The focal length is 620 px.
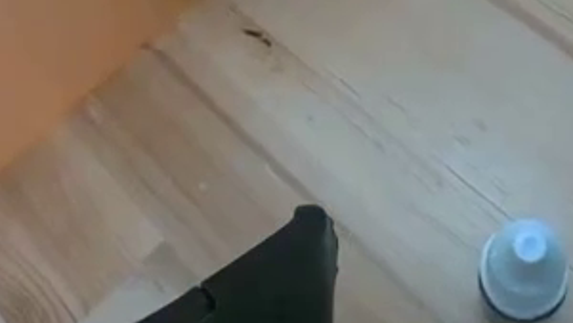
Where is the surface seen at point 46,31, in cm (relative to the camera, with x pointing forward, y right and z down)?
(17.9, -6.3, -3.5)

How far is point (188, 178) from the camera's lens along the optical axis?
7.22 inches

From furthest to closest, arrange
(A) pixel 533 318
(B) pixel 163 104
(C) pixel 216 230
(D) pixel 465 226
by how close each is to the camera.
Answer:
(B) pixel 163 104
(C) pixel 216 230
(D) pixel 465 226
(A) pixel 533 318

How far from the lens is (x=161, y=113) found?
0.636ft

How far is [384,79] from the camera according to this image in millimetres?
176

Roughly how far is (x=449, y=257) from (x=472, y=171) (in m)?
0.024

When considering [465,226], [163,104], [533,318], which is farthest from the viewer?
[163,104]

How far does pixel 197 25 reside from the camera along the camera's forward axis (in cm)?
20.2

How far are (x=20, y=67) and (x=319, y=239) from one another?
12.4 cm

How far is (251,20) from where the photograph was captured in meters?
0.197

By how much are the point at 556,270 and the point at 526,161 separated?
0.183 feet

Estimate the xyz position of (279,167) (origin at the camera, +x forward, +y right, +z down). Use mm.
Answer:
(176, -1, 1)

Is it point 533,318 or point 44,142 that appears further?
point 44,142

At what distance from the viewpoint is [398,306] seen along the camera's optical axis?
0.500ft

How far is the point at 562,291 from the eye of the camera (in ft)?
0.365

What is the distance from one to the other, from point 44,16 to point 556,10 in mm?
140

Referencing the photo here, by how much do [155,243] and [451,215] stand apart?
8.0cm

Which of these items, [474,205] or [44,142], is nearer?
[474,205]

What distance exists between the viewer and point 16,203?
19.7cm

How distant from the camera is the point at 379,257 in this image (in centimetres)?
15.8

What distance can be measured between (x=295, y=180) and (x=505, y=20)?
3.00 inches

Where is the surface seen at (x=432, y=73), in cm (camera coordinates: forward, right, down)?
(17.2, 4.2, -2.5)
